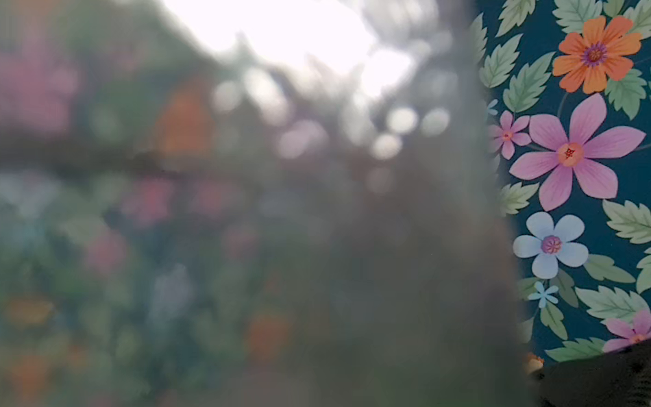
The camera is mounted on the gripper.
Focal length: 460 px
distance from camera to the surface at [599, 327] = 25.6 inches
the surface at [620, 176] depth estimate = 25.8 inches
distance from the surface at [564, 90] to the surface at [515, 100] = 2.1 inches
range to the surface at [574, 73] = 27.2 inches
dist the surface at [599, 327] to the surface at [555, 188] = 6.7 inches
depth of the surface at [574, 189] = 26.8 inches
